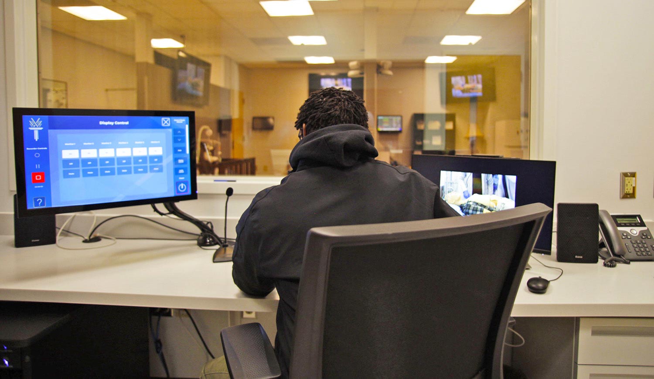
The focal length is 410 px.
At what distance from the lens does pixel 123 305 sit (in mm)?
1083

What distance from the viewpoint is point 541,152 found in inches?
66.3

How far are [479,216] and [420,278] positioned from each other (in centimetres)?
12

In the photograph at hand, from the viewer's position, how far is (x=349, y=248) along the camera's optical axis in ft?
1.72

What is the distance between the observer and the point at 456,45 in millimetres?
4484

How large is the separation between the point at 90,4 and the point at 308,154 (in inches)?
89.9

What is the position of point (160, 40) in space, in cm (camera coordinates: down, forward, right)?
(-160, 441, -179)

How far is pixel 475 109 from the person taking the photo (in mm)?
4605

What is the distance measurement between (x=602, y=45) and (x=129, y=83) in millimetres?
3560

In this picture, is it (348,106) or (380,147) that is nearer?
(348,106)

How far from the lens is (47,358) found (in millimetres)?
1126

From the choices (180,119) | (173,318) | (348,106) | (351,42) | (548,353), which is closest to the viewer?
(348,106)

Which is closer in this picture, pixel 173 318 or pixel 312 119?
pixel 312 119

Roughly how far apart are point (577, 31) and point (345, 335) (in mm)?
1668

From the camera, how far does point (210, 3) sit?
4152 mm

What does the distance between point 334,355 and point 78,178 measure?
44.8 inches

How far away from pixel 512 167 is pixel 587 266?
0.44 m

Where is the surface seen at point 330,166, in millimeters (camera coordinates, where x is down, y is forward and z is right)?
(-49, 883, 8)

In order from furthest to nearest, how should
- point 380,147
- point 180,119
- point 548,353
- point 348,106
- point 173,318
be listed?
point 380,147 → point 173,318 → point 180,119 → point 548,353 → point 348,106

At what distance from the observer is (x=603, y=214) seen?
4.98 ft

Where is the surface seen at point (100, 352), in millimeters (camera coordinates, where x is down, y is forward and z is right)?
(555, 1401, -771)

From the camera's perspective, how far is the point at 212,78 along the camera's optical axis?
581 centimetres

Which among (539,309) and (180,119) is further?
(180,119)
